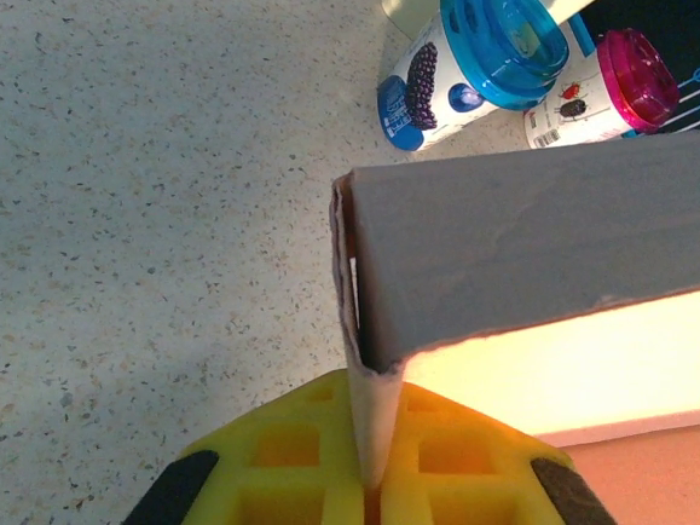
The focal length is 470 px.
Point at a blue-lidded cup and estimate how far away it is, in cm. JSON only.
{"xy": [492, 52], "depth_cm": 26.5}
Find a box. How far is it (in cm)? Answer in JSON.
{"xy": [562, 289], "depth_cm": 5.6}
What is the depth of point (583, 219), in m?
0.066
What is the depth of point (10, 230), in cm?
19.4
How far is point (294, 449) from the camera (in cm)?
7.1
